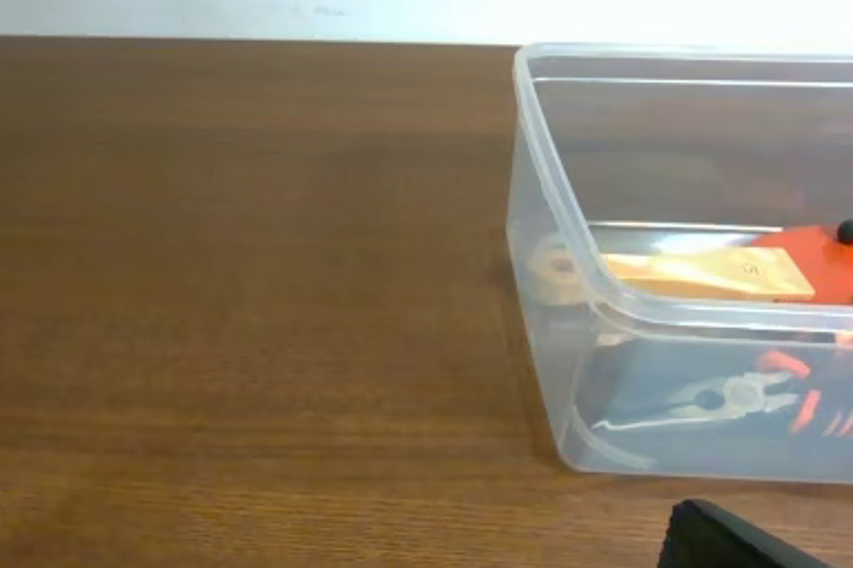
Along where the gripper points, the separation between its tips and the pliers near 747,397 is 12.4 centimeters.
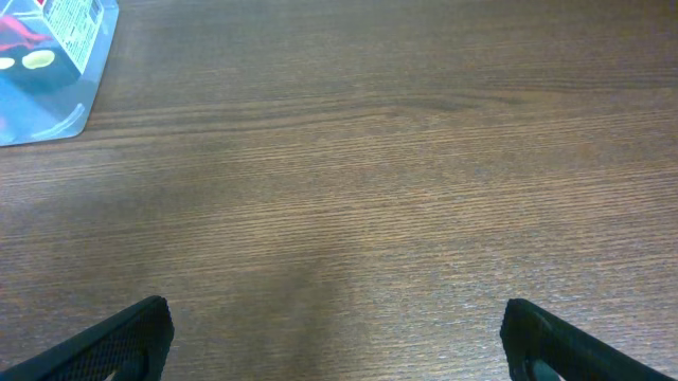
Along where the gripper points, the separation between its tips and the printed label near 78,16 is 20.7 centimeters.
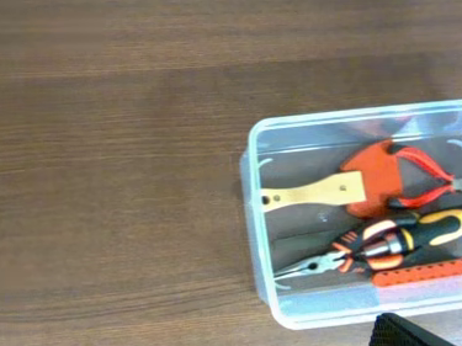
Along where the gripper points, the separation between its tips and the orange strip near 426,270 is 28.2 centimeters.
